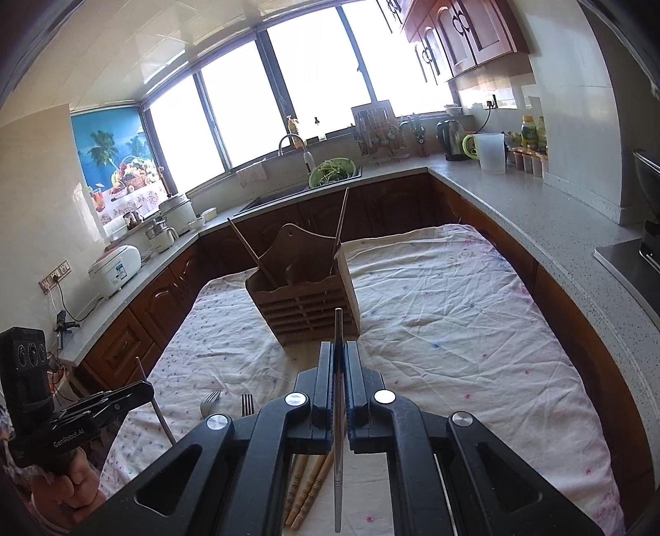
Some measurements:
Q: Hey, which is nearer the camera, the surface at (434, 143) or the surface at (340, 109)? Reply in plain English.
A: Depth-wise, of the surface at (434, 143) and the surface at (340, 109), the nearer is the surface at (434, 143).
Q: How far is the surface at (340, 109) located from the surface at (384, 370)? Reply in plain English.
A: Taking depth into account, the surface at (340, 109) and the surface at (384, 370) are 1.89 m apart.
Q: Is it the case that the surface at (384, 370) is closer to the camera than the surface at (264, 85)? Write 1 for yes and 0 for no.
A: 1
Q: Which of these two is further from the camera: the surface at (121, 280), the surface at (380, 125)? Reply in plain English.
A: Of the surface at (121, 280) and the surface at (380, 125), the more remote from the camera is the surface at (380, 125).
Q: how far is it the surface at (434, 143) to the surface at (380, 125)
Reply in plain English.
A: The distance from the surface at (434, 143) to the surface at (380, 125) is 0.36 m.
